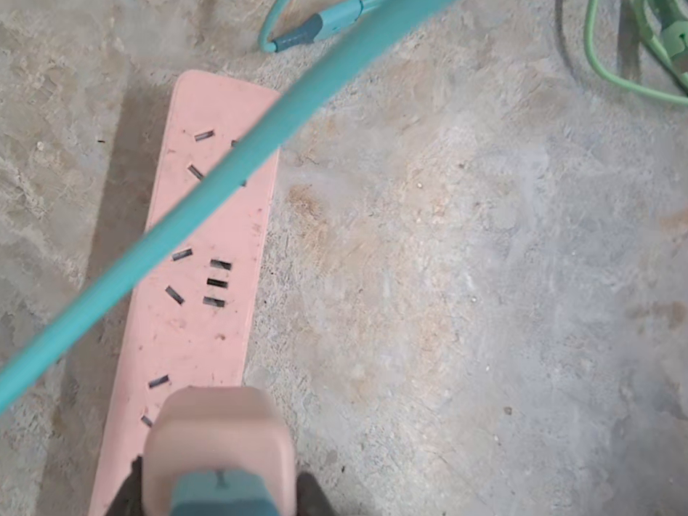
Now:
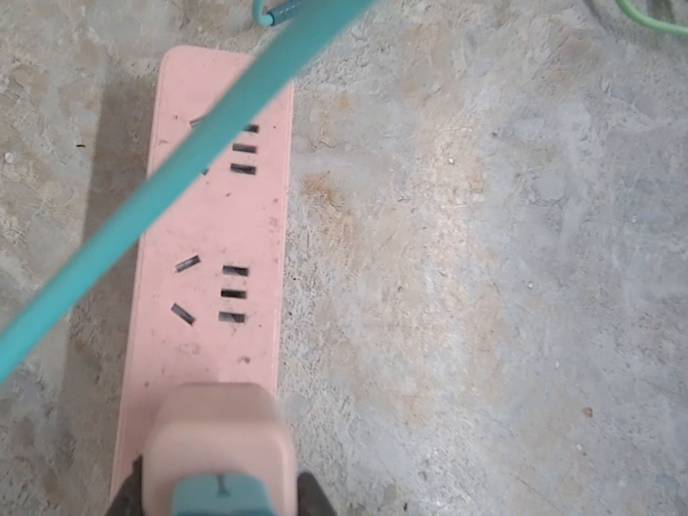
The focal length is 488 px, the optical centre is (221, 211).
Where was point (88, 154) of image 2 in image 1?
[107, 149]
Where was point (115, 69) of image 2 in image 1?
[135, 76]
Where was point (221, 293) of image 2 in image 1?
[207, 281]
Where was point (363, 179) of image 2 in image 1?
[340, 194]
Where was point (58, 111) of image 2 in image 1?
[84, 109]
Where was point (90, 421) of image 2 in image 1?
[91, 372]
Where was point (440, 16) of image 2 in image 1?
[427, 54]
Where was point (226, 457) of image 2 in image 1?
moved
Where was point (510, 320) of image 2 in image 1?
[452, 327]
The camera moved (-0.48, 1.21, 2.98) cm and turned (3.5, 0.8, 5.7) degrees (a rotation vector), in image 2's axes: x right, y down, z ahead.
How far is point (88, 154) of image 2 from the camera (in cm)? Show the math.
Same point in image 1: (107, 149)
Lens distortion: small
Corrected for the turn = (107, 149) rotated by (-3.5, -0.8, -5.7) degrees = (96, 191)
Disparity in y = 191 - 154 = 37 px
Pixels from centre = 191 - 211 = -20 px
Depth = (focal length * move down - pixels from centre * move ahead) / disparity = (488 * 1.21 - (-20) * 2.98) / 37 = (590.48 - (-59.6)) / 37 = 650.08 / 37 = 17.6 cm
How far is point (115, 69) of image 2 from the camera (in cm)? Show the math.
Same point in image 1: (135, 76)
Lens distortion: small, but non-square pixels can throw off triangulation
Estimated depth: about 17.8 cm
